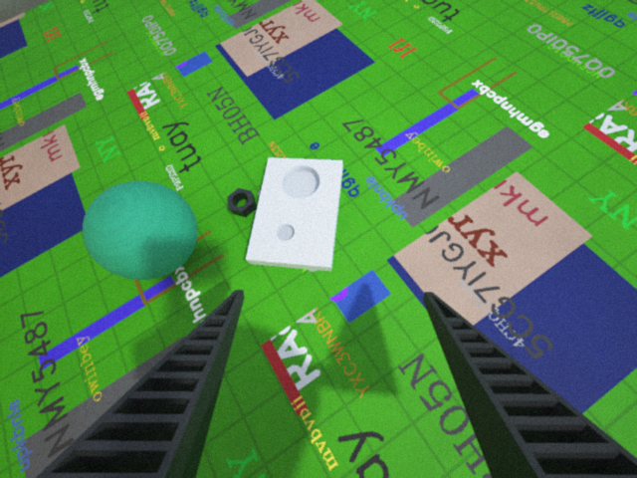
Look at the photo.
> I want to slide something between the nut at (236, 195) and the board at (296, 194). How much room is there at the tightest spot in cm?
0.5
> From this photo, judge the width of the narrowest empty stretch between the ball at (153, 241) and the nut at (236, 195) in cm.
2.5
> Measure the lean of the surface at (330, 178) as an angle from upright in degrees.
90
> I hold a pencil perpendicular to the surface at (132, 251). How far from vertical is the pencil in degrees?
51
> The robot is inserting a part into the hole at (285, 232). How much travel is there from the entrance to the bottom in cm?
0.6
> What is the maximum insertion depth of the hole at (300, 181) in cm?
0.8
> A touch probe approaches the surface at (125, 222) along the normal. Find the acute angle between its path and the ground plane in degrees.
66
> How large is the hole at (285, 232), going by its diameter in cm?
1.4
